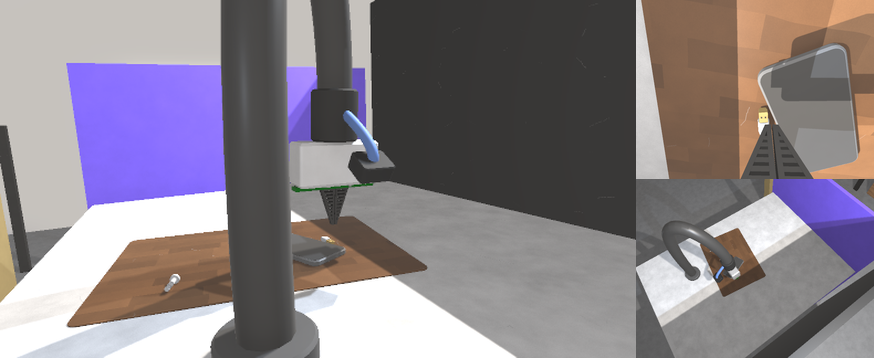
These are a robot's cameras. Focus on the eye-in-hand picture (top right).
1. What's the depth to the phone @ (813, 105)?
about 14 centimeters
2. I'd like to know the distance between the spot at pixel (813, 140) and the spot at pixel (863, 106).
about 6 centimeters
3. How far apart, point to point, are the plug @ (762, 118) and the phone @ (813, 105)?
about 5 centimeters
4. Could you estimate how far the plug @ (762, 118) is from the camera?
about 15 centimeters
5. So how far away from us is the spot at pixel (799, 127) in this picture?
about 16 centimeters
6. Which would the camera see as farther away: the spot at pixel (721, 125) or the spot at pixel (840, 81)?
the spot at pixel (721, 125)
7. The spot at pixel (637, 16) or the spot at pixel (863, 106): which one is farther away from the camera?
the spot at pixel (863, 106)
